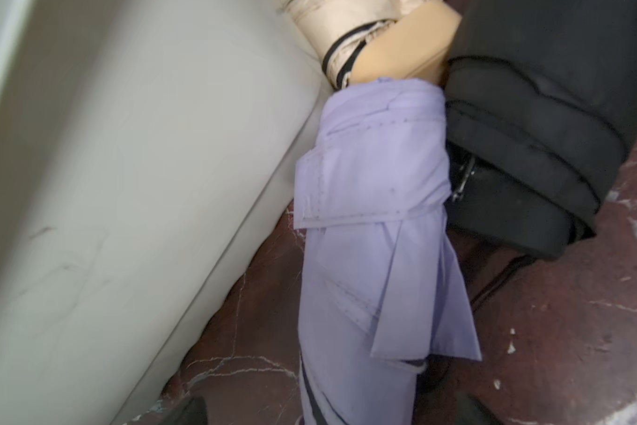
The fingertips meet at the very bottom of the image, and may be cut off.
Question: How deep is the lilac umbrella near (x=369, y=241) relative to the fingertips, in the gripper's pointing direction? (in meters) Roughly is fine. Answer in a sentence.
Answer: Counting only the direction the gripper points, the lilac umbrella near (x=369, y=241) is ahead of the jaw tips by 0.03 m.

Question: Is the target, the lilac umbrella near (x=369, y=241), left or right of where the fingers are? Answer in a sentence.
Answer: Relative to the gripper, the lilac umbrella near (x=369, y=241) is on the right.

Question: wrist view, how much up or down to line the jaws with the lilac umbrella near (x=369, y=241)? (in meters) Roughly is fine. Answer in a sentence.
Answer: Seen from the wrist camera, the lilac umbrella near (x=369, y=241) sits off the gripper axis vertically, at 0.04 m up.

